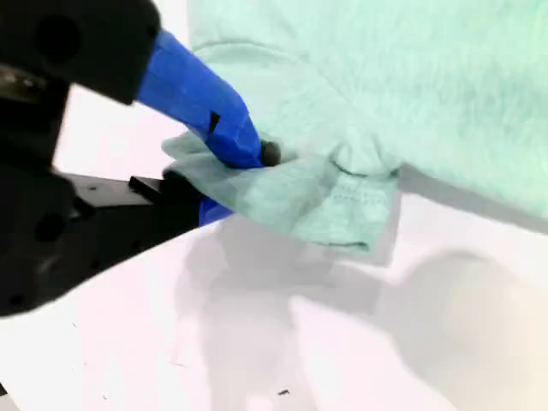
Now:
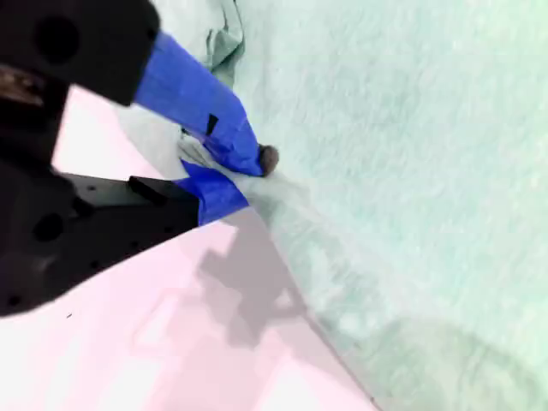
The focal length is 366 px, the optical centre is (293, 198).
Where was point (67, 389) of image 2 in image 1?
out of view
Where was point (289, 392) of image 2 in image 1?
out of view
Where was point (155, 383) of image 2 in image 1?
out of view
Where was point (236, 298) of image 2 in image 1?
out of view
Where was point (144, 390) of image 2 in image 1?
out of view
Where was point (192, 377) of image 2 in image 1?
out of view
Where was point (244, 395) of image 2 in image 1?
out of view
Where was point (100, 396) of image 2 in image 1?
out of view
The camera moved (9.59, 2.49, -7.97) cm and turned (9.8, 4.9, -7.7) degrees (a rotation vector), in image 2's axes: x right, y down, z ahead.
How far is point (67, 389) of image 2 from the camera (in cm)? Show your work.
Match in image 1: out of view, so can't triangulate
Depth ≈ 18.2 cm
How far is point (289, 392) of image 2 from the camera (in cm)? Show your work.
Match in image 1: out of view, so can't triangulate
Depth ≈ 12.7 cm
